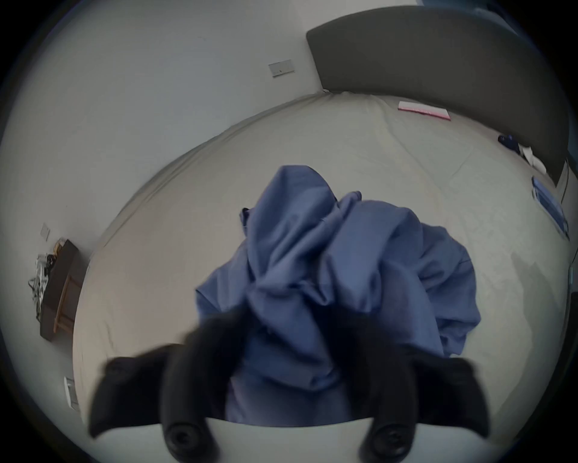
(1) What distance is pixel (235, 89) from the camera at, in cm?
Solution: It's roughly 75.8 cm from the lens.
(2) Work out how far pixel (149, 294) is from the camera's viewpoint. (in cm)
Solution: I'd estimate 23.8 cm.
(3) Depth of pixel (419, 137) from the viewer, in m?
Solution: That's 0.296 m.
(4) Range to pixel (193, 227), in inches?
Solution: Somewhere near 12.4 in.
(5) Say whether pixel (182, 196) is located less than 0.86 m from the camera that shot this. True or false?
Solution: True.
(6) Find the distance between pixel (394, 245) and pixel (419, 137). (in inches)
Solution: Looks like 13.9 in.
